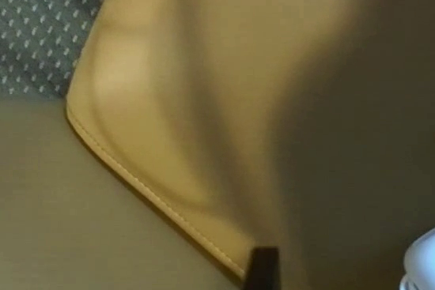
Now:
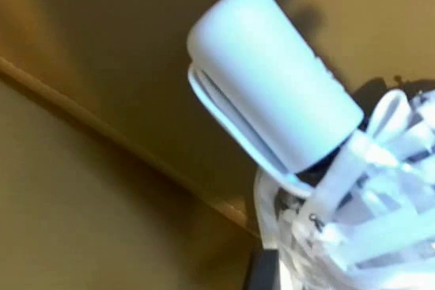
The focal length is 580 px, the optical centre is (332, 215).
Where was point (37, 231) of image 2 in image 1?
out of view
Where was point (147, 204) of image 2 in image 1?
out of view
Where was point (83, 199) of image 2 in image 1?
out of view
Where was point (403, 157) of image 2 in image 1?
out of view
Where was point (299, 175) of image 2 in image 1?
out of view
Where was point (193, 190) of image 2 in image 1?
out of view
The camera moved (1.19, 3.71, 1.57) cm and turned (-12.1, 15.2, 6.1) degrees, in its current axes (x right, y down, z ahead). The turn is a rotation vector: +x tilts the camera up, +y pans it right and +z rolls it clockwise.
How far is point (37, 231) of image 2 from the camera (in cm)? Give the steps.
Same point in image 1: out of view, so can't triangulate
Depth by eye ≈ 21.2 cm
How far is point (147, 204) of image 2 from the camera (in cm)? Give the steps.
Same point in image 1: out of view, so can't triangulate
Depth by eye ≈ 26.3 cm
